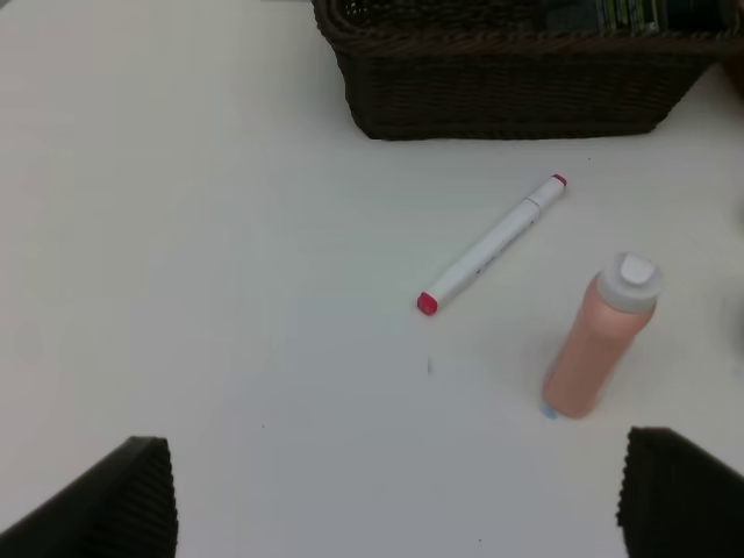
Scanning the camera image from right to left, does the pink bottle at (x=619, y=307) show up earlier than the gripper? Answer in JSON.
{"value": "yes"}
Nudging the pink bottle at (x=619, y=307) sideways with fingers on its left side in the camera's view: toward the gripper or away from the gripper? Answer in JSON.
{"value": "away from the gripper"}
